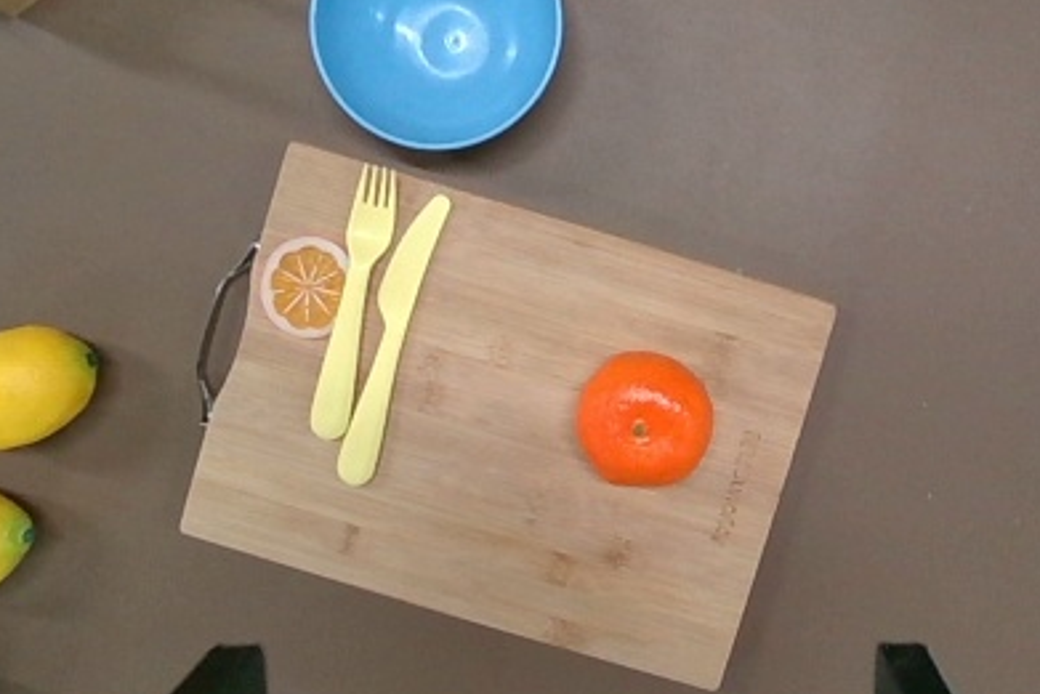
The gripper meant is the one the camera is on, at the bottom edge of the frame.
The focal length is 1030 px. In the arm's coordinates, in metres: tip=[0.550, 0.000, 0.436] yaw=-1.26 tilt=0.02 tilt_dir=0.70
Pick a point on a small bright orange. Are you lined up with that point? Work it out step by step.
Small bright orange: pixel (645, 410)
Spot straight below the gripper: (628, 333)
Gap right in the image: about 0.009 m
Gap up in the image: about -0.033 m
Image right, in the arm's axes = (cos(yaw), sin(yaw)) = (cos(-1.26), sin(-1.26)) = (0.306, -0.952)
Image up, in the arm's axes = (-sin(yaw), cos(yaw)) = (0.952, 0.306)
Move = gap right * image right + gap up * image up = 0.009 * (0.306, -0.952) + (-0.033) * (0.952, 0.306) = (-0.029, -0.019) m
Goal = tip + move = (0.550, 0.000) + (-0.029, -0.019) = (0.521, -0.019) m
Distance to move = sqrt((-0.029)^2 + (-0.019)^2) = 0.035 m
Lined up (within 0.02 m)? 0.035 >= 0.02, so no
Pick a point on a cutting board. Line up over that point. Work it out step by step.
Cutting board: pixel (485, 519)
Spot straight below the gripper: (628, 333)
Gap right in the image: about -0.085 m
Gap up in the image: about -0.106 m
Image right, in the arm's axes = (cos(yaw), sin(yaw)) = (cos(-1.26), sin(-1.26)) = (0.306, -0.952)
Image up, in the arm's axes = (-sin(yaw), cos(yaw)) = (0.952, 0.306)
Move = gap right * image right + gap up * image up = -0.085 * (0.306, -0.952) + (-0.106) * (0.952, 0.306) = (-0.127, 0.048) m
Goal = tip + move = (0.550, 0.000) + (-0.127, 0.048) = (0.423, 0.048) m
Distance to move = sqrt((-0.127)^2 + 0.048^2) = 0.136 m
Lined up already (within 0.02 m)? 0.136 >= 0.02, so no
